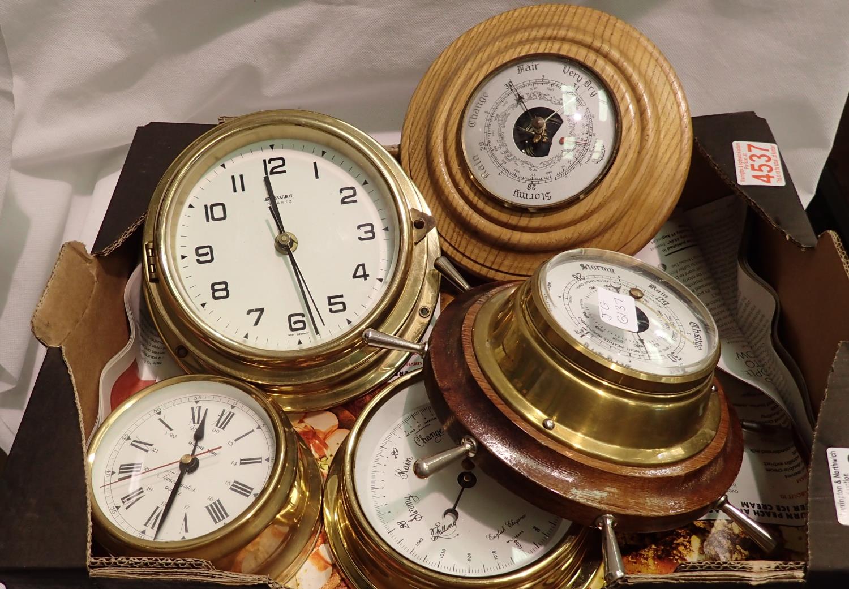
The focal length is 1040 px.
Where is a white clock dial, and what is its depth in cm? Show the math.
Location: (277, 273)
Opposite edges: (173, 271), (397, 217)
Apparent size = sqrt((397 - 173)^2 + (271 - 217)^2) = 230 px
True size: about 13.8 cm
Depth = focal length * true size / apparent size = 1040 * 13.8 / 230 = 62.4 cm
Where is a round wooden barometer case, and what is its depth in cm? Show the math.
Location: (590, 391)
Opposite edges: (442, 312), (735, 470)
Apparent size = sqrt((735 - 442)^2 + (470 - 312)^2) = 333 px
True size: about 16.6 cm
Depth = focal length * true size / apparent size = 1040 * 16.6 / 333 = 51.8 cm
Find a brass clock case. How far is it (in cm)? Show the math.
Location: (327, 357)
Opposite edges: (169, 169), (401, 362)
Apparent size = sqrt((401 - 169)^2 + (362 - 169)^2) = 302 px
True size: about 18.1 cm
Depth = focal length * true size / apparent size = 1040 * 18.1 / 302 = 62.3 cm
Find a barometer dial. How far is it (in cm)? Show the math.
Location: (628, 312)
Opposite edges: (541, 268), (715, 356)
Apparent size = sqrt((715 - 541)^2 + (356 - 268)^2) = 195 px
True size: about 10.0 cm
Depth = focal length * true size / apparent size = 1040 * 10.0 / 195 = 53.3 cm
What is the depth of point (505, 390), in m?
0.528
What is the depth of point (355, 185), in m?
0.635
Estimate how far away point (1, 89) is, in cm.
72.7
